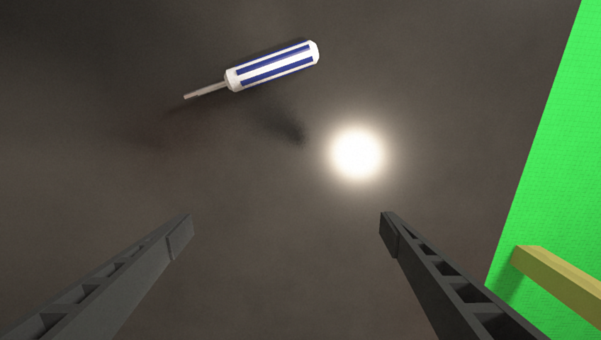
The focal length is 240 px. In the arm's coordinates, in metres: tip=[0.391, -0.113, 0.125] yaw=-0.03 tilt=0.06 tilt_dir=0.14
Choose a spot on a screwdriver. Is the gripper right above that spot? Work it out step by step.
Screwdriver: pixel (264, 69)
Where the gripper would land: (286, 168)
Gap right in the image ≈ -0.013 m
Gap up in the image ≈ 0.075 m
Image right, in the arm's axes = (cos(yaw), sin(yaw)) = (cos(-0.03), sin(-0.03)) = (1.000, -0.030)
Image up, in the arm's axes = (-sin(yaw), cos(yaw)) = (0.030, 1.000)
Move = gap right × image right + gap up × image up = -0.013 × (1.000, -0.030) + 0.075 × (0.030, 1.000) = (-0.011, 0.075) m
Goal = tip + move = (0.391, -0.113) + (-0.011, 0.075) = (0.380, -0.038) m
Distance to move = √((-0.011)² + 0.075²) = 0.076 m
Lined up (within 0.02 m)? 0.076 ≥ 0.02, so no
